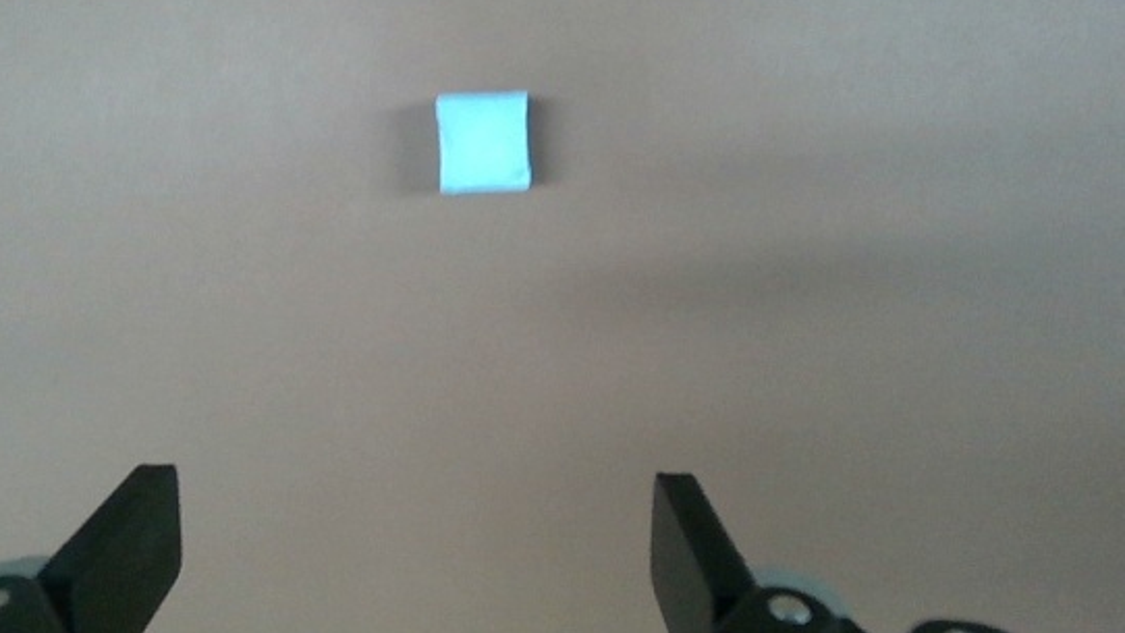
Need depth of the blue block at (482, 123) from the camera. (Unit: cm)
51.9 centimeters
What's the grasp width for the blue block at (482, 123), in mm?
56 millimeters
